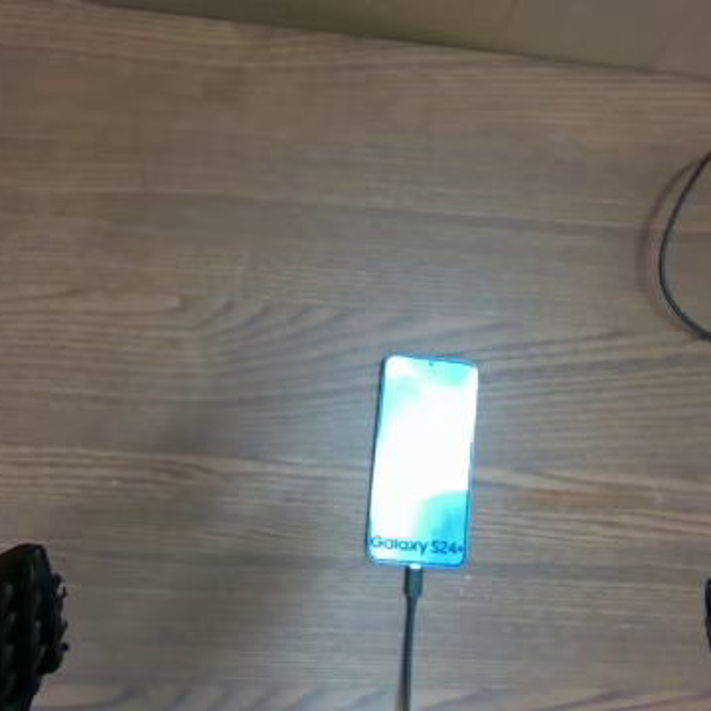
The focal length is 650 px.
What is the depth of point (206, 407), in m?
0.488
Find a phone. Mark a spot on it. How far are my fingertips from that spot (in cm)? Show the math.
Where the fingertips would meet: pixel (360, 584), depth ≈ 9.5 cm
Phone: pixel (425, 441), depth ≈ 49.6 cm
Forward = object depth − fingertip depth = 49.6 − 9.5 = 40.1 cm
Right of the fingertips ≈ 4.6 cm
Down from the fingertips ≈ 3.2 cm
Total distance = √(forward² + right² + down²) = √(40.1² + 4.6² + 3.2²) = 40.5 cm
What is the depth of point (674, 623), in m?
0.499
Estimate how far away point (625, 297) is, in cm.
55.1
